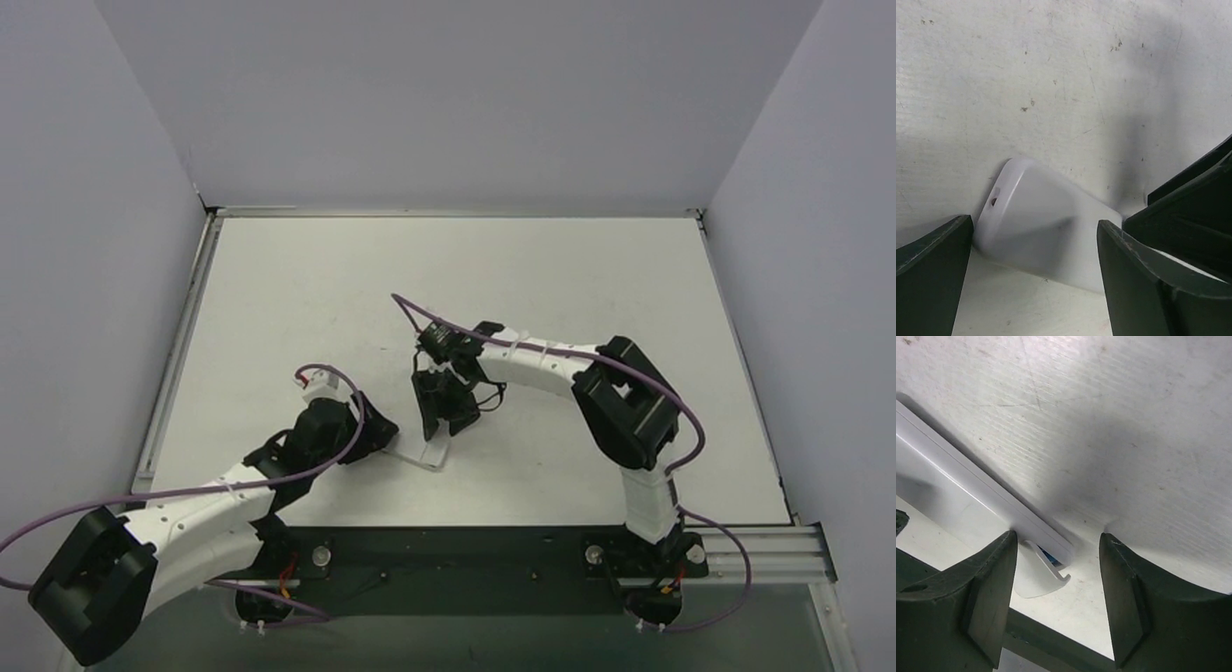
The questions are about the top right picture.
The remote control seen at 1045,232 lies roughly 1.2 cm from the fingertips.
